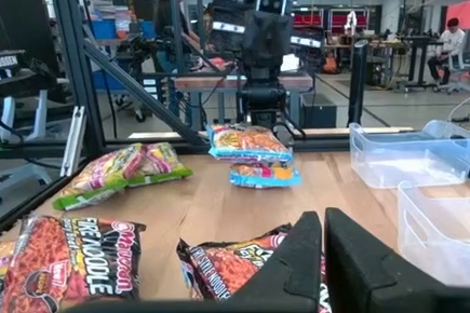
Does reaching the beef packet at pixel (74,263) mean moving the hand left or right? left
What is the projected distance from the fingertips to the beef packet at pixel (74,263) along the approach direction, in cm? 16
